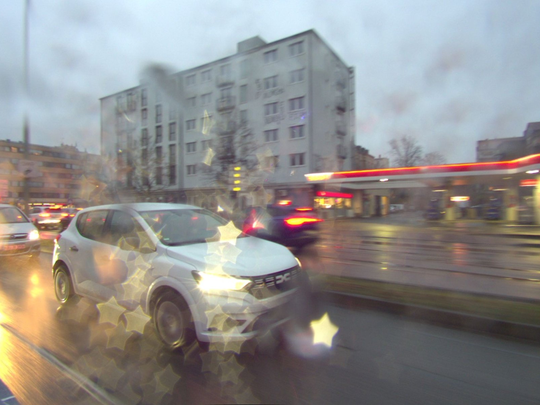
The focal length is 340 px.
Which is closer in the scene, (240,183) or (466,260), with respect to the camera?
(466,260)

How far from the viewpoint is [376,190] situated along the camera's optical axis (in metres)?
49.5

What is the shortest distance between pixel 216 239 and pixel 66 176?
41.2ft

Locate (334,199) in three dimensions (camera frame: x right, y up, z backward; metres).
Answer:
(7.20, 0.35, -38.43)

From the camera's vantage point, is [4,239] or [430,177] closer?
[4,239]

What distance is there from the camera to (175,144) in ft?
142

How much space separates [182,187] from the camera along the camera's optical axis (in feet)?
140

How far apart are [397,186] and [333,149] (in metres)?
8.73

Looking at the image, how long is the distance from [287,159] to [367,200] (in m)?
16.2

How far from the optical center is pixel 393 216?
68751 mm

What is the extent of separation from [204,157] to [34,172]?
90.3 feet

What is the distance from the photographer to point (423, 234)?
1994cm

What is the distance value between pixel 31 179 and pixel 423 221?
30675mm

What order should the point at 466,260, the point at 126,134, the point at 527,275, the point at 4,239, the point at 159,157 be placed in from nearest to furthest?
the point at 527,275 → the point at 4,239 → the point at 466,260 → the point at 159,157 → the point at 126,134

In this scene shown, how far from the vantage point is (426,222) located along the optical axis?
32.1 m

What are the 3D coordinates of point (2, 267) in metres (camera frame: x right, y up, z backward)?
(-7.27, -1.72, -8.70)

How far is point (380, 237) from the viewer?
65.2 feet

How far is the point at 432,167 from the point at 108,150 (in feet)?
148

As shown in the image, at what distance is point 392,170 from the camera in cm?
2812

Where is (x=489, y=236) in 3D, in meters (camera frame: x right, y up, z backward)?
(11.32, -1.71, -18.23)

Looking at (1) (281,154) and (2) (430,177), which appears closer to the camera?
(2) (430,177)

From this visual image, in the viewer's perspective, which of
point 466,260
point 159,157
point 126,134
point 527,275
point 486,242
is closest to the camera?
point 527,275

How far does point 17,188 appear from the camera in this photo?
42.9 ft
